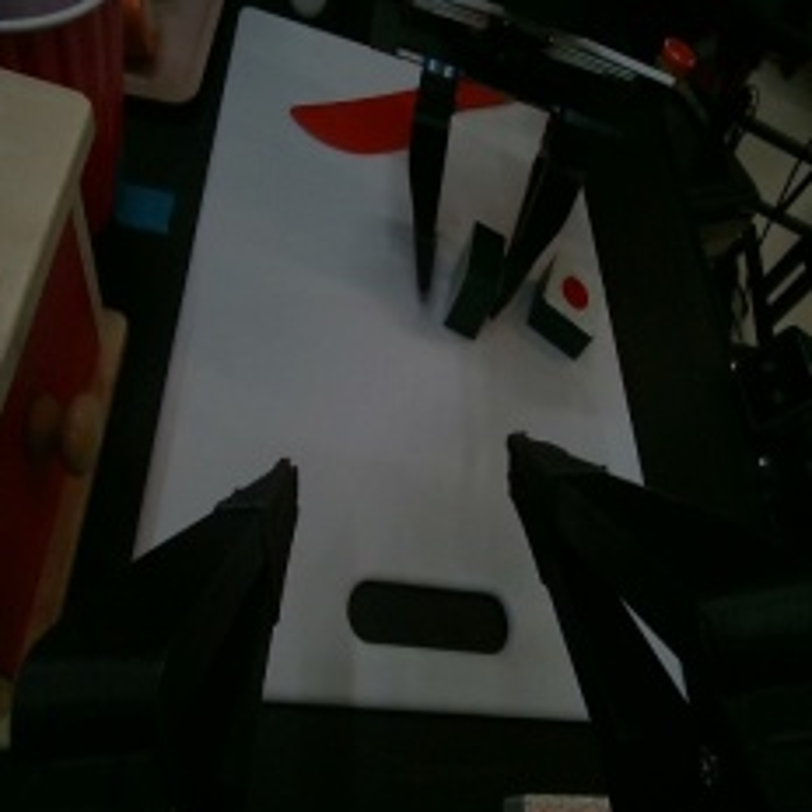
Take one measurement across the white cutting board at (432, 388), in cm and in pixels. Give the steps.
Physical size ≈ 28.0 cm
Edges: (176, 338), (629, 427)
Size in the image = √((629 - 176)² + (427 - 338)²) = 462 px
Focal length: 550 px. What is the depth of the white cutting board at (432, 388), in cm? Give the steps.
Distance from the camera = focal length × physical size / size in the image = 550 × 28.0 / 462 = 33.3 cm
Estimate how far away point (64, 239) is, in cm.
20.8
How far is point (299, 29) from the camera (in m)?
0.43
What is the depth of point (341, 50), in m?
0.43
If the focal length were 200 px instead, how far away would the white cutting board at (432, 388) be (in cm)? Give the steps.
Distance from the camera = focal length × physical size / size in the image = 200 × 28.0 / 462 = 12.1 cm
